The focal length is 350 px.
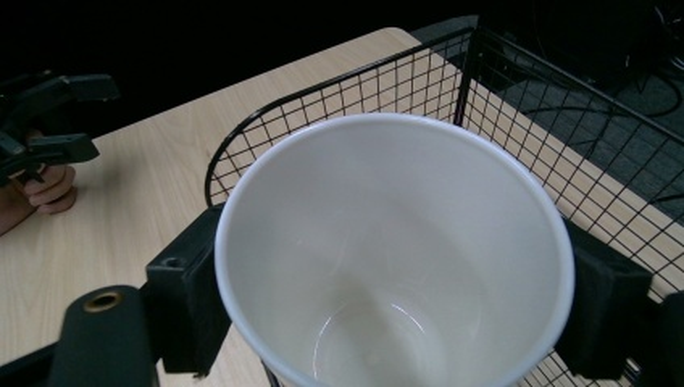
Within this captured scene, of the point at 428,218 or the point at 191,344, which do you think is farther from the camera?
the point at 428,218

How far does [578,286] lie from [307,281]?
0.222 feet

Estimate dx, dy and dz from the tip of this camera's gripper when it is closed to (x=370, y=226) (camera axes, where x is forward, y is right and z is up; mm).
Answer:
(-8, 0, -3)

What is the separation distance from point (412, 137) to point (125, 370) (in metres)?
0.068

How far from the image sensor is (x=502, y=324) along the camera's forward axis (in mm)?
80

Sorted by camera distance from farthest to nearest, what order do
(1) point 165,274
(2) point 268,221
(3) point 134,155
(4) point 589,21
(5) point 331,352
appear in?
(4) point 589,21, (3) point 134,155, (5) point 331,352, (2) point 268,221, (1) point 165,274

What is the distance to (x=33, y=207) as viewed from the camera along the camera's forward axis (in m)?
0.380

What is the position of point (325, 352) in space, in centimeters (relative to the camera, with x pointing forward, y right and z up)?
(11.8, -0.5, -5.4)

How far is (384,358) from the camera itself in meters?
0.118

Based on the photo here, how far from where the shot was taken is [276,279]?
9.0 cm

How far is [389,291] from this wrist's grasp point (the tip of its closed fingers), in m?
0.033

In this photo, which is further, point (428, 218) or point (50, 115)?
point (50, 115)

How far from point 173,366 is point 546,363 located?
272 millimetres

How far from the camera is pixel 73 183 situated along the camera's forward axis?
408mm

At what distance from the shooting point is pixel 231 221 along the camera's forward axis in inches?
2.79

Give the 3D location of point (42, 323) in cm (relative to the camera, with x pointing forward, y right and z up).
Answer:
(30.5, -26.2, -11.4)

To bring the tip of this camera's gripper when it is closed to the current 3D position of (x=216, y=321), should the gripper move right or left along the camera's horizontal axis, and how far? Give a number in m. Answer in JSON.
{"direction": "left", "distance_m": 0.036}

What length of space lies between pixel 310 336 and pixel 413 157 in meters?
0.069

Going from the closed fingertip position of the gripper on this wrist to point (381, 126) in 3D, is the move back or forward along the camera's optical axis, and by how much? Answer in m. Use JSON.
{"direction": "back", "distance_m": 0.031}

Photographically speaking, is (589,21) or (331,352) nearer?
(331,352)

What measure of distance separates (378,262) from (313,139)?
2.16 inches

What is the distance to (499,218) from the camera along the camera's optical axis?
0.081 metres

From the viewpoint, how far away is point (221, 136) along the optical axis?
435 mm

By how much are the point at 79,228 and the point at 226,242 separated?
0.392 metres

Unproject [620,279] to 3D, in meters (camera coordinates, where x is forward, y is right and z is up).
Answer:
(0.061, 0.049, -0.015)

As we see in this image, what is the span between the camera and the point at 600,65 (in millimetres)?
1466

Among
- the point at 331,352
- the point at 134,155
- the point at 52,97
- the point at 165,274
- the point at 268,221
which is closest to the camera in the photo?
the point at 165,274
